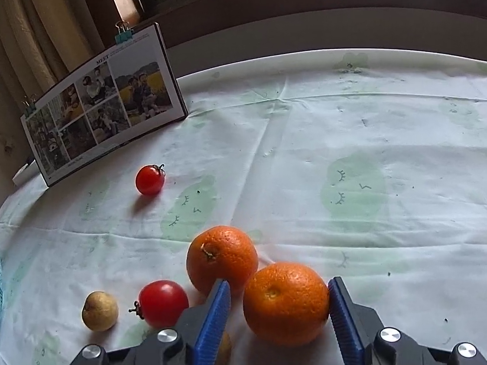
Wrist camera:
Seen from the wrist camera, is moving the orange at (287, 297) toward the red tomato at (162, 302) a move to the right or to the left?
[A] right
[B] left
[B]

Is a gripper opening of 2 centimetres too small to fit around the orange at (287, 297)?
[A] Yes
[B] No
[A]

